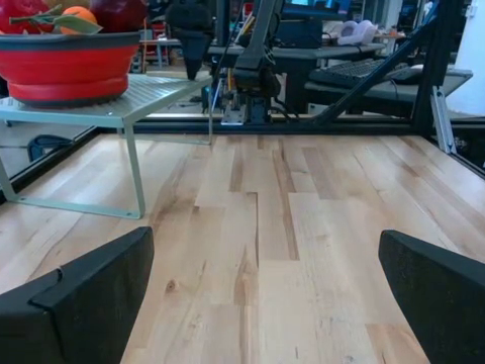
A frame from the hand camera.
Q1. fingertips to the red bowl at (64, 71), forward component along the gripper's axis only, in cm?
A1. Along where the gripper points, the separation between its tips and the red bowl at (64, 71) is 32.0 centimeters.

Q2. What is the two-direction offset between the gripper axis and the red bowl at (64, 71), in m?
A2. In the gripper frame, pointing the fingers straight at the red bowl at (64, 71) calls for a shift of 0.223 meters to the left and 0.051 meters up.

